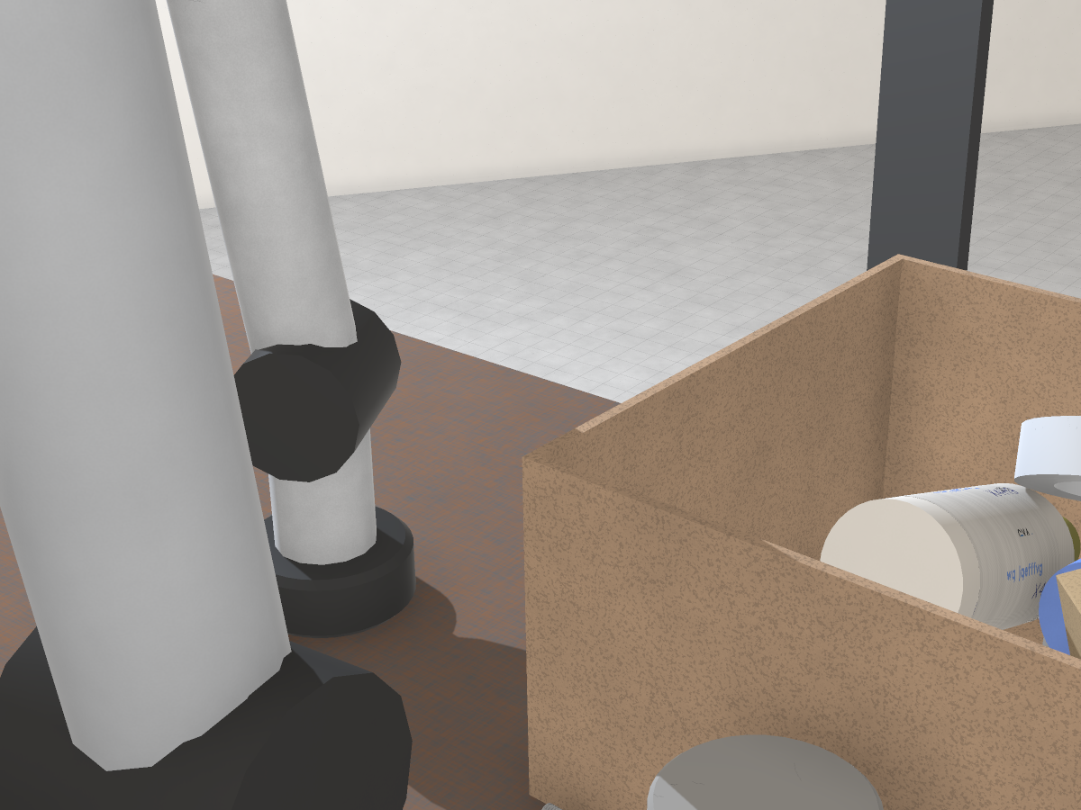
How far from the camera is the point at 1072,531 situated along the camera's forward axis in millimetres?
781

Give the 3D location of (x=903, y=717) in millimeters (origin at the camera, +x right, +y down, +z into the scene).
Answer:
(129, 111, 606)

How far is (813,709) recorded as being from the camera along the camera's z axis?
63.3 cm

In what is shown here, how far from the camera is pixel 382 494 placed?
102.2 cm

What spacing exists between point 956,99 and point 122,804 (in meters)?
1.681

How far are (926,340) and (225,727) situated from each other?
48.9 cm

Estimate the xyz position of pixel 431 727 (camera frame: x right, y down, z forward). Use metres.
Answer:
(-0.052, 0.153, 0.811)

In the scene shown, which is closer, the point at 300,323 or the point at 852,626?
the point at 852,626

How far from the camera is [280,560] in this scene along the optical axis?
34.85 inches

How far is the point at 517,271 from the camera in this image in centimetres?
316.7

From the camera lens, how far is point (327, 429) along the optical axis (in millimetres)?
832

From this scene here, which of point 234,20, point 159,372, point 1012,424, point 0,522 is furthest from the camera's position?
point 0,522

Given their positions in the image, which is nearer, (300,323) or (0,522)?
(300,323)

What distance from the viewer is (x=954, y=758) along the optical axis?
1.957 ft

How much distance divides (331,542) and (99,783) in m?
0.337

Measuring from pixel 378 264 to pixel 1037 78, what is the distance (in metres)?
1.668

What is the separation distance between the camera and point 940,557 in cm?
65.8
